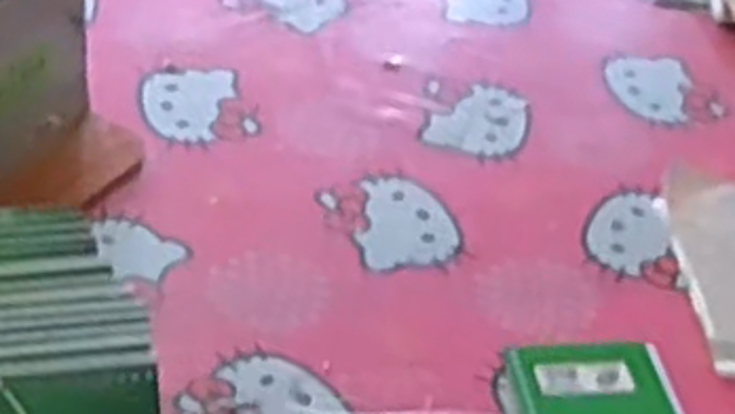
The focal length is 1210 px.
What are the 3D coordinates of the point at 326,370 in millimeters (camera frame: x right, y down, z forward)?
(-21, 84, 623)

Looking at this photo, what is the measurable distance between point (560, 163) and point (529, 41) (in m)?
0.14

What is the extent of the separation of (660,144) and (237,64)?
281mm

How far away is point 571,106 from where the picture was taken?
2.744 ft

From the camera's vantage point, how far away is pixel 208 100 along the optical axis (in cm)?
78.2

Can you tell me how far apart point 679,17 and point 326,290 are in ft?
1.34

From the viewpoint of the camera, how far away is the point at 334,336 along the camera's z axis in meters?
0.64

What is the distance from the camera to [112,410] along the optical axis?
53.0 cm

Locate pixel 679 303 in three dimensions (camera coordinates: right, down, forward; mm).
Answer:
(173, 55, 704)

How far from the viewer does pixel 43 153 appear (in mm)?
717

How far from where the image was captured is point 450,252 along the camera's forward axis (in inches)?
27.96

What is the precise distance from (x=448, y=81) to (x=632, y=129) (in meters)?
0.12

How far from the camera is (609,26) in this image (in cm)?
91.6

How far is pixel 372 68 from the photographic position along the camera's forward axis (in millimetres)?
837

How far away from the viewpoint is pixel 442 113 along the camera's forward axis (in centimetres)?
81.0

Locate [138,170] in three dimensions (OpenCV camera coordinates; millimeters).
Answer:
(-137, -22, 720)
